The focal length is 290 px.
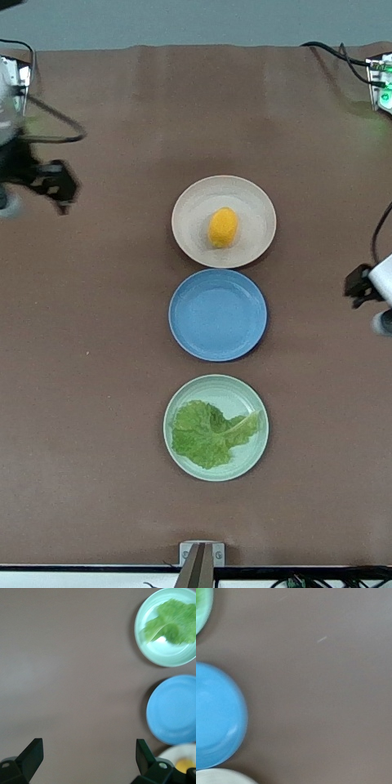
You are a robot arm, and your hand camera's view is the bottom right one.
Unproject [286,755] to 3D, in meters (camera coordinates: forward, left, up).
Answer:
(0.549, 0.013, -0.132)

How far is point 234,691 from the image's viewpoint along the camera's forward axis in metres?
0.54

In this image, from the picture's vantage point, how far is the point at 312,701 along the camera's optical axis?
1.752ft

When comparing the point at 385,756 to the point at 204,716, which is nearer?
the point at 385,756

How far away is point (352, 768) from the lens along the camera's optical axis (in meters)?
0.53

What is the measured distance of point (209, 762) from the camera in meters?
0.54

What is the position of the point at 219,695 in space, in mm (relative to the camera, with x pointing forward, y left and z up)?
(547, 134, -18)

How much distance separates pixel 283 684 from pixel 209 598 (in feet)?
0.65

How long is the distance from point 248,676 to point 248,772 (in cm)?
18.2

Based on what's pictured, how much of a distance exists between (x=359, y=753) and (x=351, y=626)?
0.769 feet

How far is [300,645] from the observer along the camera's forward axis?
1.735 ft

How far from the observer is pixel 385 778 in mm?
525

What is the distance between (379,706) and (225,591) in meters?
0.35

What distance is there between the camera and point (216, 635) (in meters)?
0.55

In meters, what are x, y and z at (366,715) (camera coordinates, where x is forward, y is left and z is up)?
(0.522, -0.132, -0.055)

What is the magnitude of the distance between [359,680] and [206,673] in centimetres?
27.6

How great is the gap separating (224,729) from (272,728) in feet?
0.29

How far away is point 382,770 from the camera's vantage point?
525mm

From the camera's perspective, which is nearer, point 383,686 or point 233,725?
point 383,686

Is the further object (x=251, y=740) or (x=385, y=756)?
(x=251, y=740)

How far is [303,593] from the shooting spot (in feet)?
1.71
